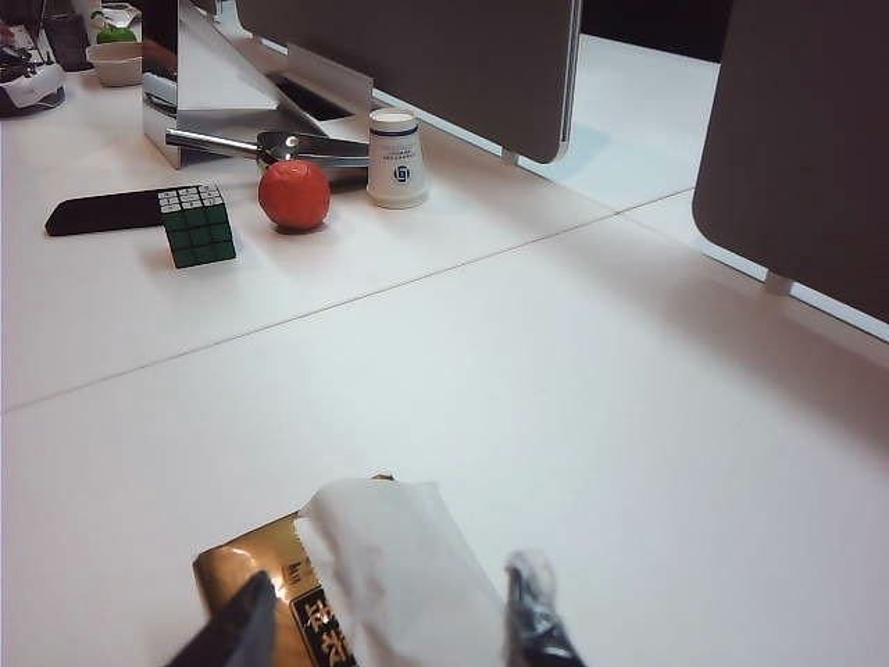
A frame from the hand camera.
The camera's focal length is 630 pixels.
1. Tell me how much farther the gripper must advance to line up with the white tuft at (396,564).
Approximately 4.3 in.
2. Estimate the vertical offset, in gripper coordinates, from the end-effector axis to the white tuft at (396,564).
5.4 in down.
